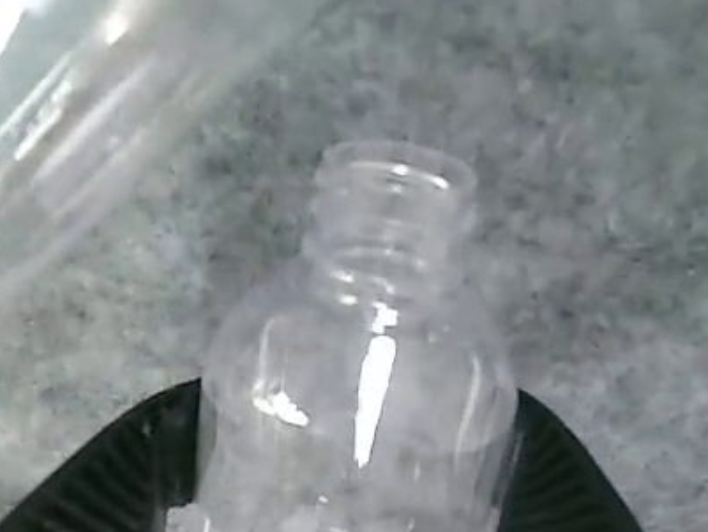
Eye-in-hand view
Tell me the distance between the camera and the spot at 359,168. Roughly is fine.
=> around 11 cm
What's the distance to the spot at 638,154 from the camera position? Roughly is fine.
=> around 11 cm
Can you tell how far the spot at 518,190 is from the camera? Roughly is fine.
=> around 11 cm
Find out if the spot at 219,197 is farther than 5 cm from the camera
=> yes
Quick check: how far is the spot at 219,197 from the spot at 272,138? Roughly is fine.
=> around 1 cm
what is distance of the spot at 385,165 to the camera
Roughly is fine.
=> around 11 cm
